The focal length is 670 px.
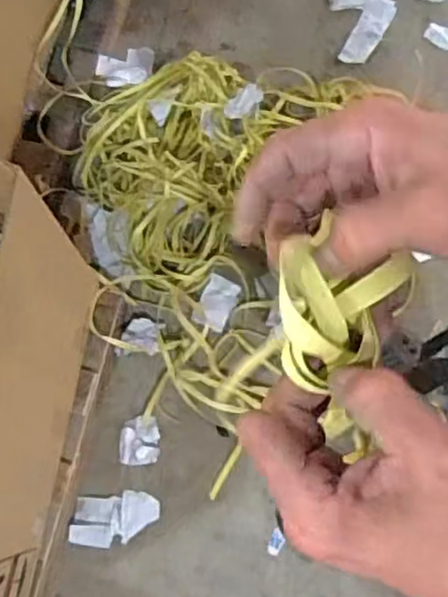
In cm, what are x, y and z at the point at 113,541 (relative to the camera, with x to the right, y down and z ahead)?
(-21.4, 46.3, 132.3)

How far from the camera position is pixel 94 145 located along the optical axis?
1.448 meters

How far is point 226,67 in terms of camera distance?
1.509m

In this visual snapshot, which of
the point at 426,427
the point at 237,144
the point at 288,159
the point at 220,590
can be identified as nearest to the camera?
the point at 426,427

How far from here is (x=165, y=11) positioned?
160.8 cm

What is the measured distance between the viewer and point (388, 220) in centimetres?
26.4

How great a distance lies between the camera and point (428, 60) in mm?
1569

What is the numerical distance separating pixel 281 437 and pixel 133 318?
1.166 metres

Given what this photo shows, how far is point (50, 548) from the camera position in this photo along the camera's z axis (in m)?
1.230

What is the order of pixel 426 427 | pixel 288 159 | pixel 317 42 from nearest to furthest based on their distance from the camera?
pixel 426 427 → pixel 288 159 → pixel 317 42

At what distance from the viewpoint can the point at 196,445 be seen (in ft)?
4.492

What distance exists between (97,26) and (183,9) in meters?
0.237

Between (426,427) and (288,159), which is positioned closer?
(426,427)

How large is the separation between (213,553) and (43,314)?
56.6 cm

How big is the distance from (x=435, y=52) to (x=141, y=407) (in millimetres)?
1064

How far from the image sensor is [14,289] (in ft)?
3.919

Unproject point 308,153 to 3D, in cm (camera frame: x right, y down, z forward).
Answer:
(3.5, -6.0, 27.4)

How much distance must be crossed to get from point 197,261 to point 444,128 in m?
1.164

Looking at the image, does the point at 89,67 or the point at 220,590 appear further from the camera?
the point at 89,67

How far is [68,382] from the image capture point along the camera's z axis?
129.2 centimetres

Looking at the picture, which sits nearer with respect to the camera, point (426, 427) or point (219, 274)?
point (426, 427)

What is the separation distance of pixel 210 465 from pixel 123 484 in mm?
175

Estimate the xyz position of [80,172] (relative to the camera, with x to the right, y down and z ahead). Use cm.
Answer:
(-31.8, -27.8, 144.9)
